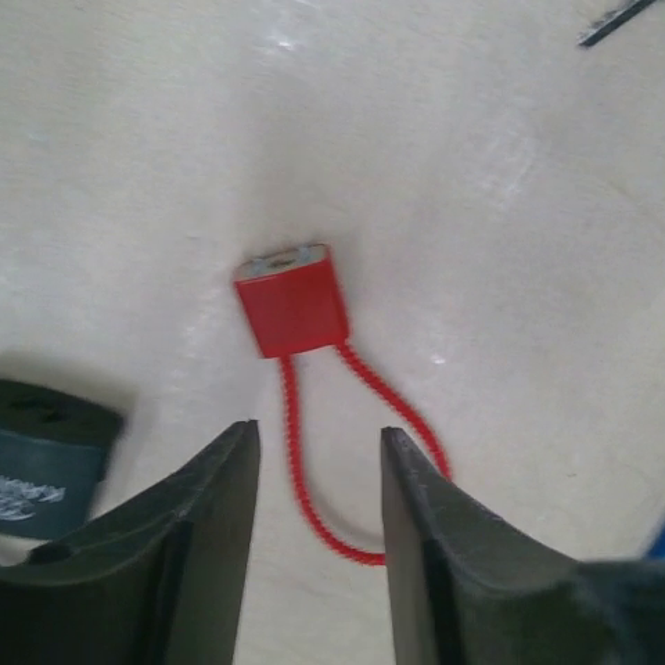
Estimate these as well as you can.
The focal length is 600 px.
Operator: If a printer prints this photo starting from its bottom edge, which of the black padlock or the red lock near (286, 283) gets printed first?
Robot: the black padlock
Operator: Would a small move of the gripper to the camera's left take it farther from the black padlock?
Robot: no
Operator: In a horizontally flipped copy of this photo, which side would the red lock be on compared with the black padlock, left or right?
Robot: left
